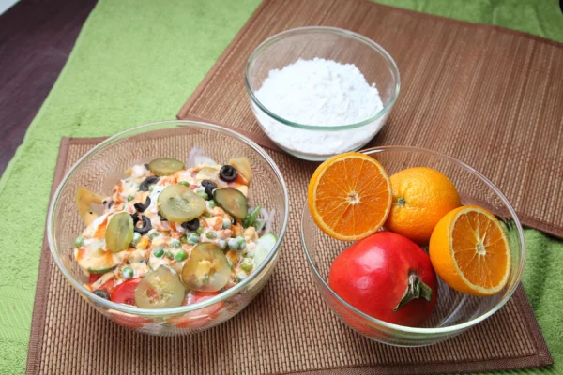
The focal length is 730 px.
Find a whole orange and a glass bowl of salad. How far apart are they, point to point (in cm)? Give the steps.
Whole orange: at (419, 202), depth ≈ 61.5 cm
Glass bowl of salad: at (169, 226), depth ≈ 62.1 cm
Offset in the image plane ≈ 21.3 cm
Depth offset = 62.1 − 61.5 = 0.6 cm
Distance = √(offset in the image plane² + depth offset²) = √(21.3² + 0.6²) = 21.3 cm
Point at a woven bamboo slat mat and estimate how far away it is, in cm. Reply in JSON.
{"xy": [260, 327], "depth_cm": 62.9}
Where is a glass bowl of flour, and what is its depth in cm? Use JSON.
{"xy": [320, 90], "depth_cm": 74.8}
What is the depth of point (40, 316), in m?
0.631
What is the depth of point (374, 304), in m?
0.573
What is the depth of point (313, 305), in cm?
64.2
